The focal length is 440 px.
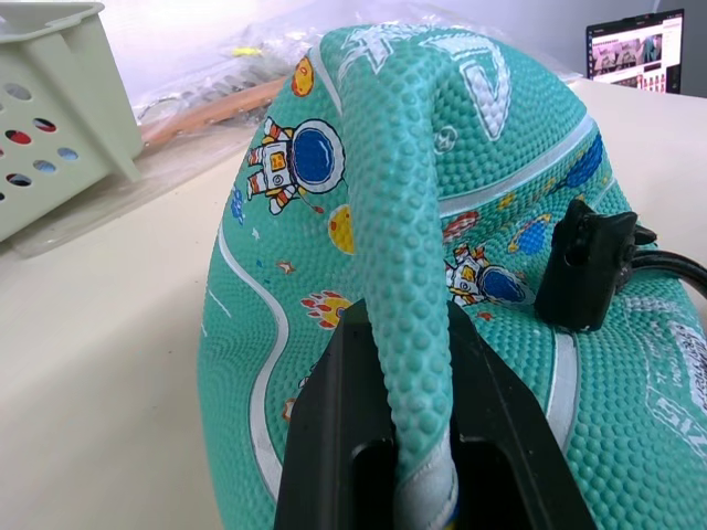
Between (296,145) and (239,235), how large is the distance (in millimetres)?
36

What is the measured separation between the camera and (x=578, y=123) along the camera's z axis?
115 millimetres

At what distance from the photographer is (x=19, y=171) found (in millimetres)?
274

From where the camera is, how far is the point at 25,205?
0.282m

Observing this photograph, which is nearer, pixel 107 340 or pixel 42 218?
pixel 107 340

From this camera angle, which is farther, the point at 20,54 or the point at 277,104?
the point at 20,54

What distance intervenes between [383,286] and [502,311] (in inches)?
2.33

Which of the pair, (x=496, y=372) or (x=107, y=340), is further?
(x=107, y=340)

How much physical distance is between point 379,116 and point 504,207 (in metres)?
0.054

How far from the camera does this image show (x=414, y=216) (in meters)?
0.062

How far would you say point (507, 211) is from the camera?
0.364ft

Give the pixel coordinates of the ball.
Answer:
(403,287)

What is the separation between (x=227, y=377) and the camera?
0.121 meters

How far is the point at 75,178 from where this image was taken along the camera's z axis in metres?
0.308

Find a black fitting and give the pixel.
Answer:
[586, 266]

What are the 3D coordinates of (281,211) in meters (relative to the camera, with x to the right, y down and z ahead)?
(-0.020, -0.014, 0.119)

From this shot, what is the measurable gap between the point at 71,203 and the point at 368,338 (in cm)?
33.5

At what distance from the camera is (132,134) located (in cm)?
35.0

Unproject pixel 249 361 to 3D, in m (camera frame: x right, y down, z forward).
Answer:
(-0.028, 0.026, 0.119)
